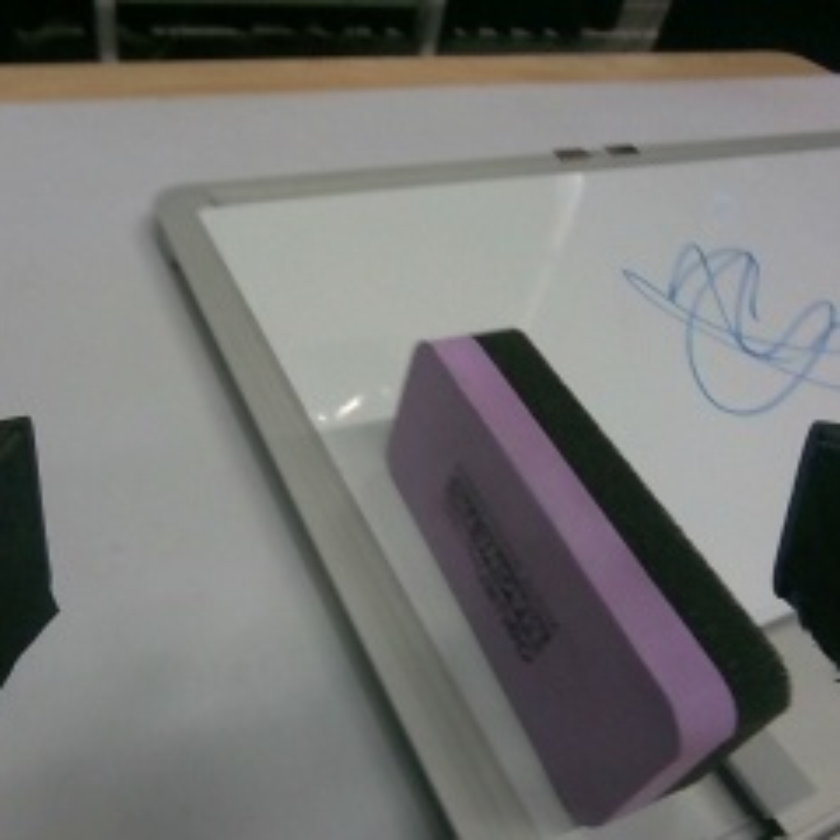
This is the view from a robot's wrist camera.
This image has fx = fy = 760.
Query: To push the blue scribble toward the purple magnetic eraser, should I put my hand on the right or left side of the blue scribble, as seen from the camera?
Result: right
Query: Suppose I flip the picture like a mirror. Where does the blue scribble land relative to the purple magnetic eraser: left or right?
Result: left
Query: Reading the image from its top edge downward, does the blue scribble come before the purple magnetic eraser?
Result: yes
Query: Scanning this photo from top to bottom, which of the purple magnetic eraser or the blue scribble do you reach last?
Result: the purple magnetic eraser
